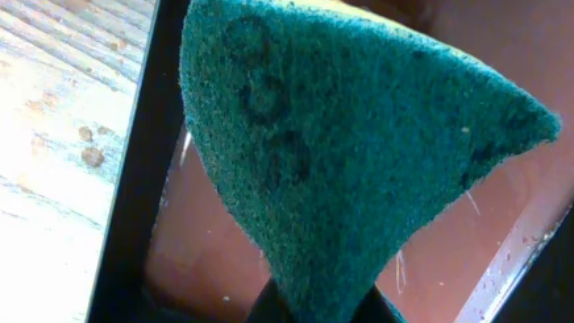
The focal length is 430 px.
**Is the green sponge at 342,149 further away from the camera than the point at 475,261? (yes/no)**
no

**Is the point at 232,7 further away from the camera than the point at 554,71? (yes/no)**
no

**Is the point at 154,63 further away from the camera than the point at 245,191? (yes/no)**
yes

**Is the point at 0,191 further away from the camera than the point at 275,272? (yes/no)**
yes

